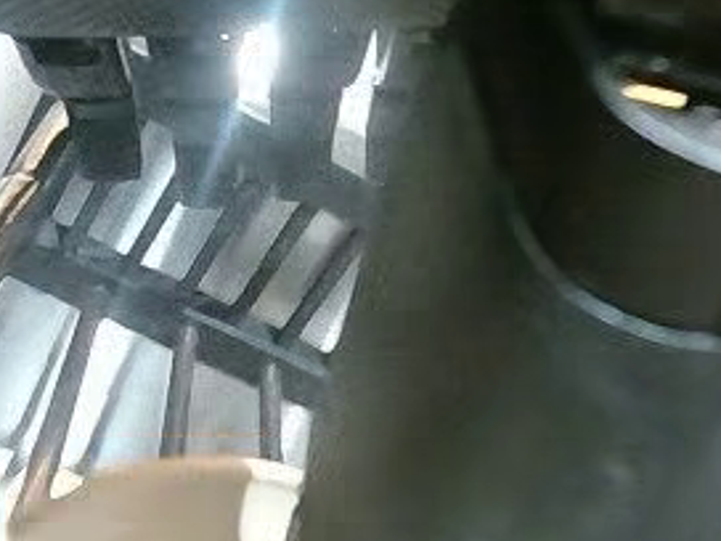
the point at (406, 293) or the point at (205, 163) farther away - the point at (205, 163)
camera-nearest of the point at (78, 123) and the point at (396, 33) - the point at (396, 33)
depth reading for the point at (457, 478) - 7.2 cm
